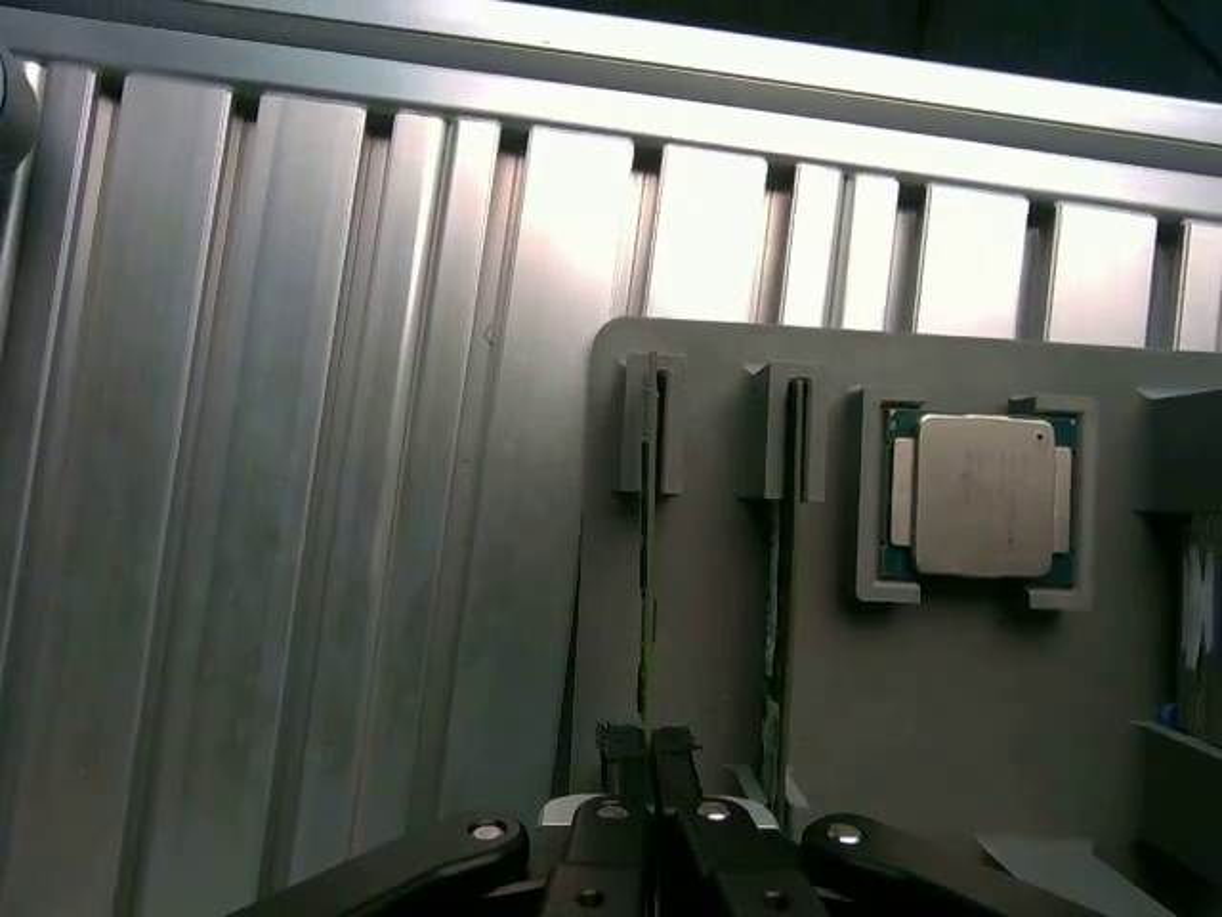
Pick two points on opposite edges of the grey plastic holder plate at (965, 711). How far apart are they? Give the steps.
True span: about 17.0 cm
Opposite edges: (582, 563), (1172, 600)
Span in the image = sqrt((1172 - 582)^2 + (600 - 563)^2) = 591 px
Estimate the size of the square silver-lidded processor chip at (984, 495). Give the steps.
True span: about 4.3 cm
Opposite edges: (981, 578), (987, 417)
Span in the image = sqrt((987 - 981)^2 + (578 - 417)^2) = 161 px
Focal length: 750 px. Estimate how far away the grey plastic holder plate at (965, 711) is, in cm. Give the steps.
Depth = focal length * true span / span in the image = 750 * 17.0 / 591 = 21.6 cm
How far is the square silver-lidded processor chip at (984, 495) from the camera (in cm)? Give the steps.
Depth = focal length * true span / span in the image = 750 * 4.3 / 161 = 20.0 cm
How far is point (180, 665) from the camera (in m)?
0.212
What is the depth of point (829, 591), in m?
0.210
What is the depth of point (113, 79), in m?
0.219
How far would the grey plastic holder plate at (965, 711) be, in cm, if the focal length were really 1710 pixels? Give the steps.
Depth = focal length * true span / span in the image = 1710 * 17.0 / 591 = 49.2 cm
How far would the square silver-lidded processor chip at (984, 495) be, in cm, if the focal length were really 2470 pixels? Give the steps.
Depth = focal length * true span / span in the image = 2470 * 4.3 / 161 = 66.0 cm
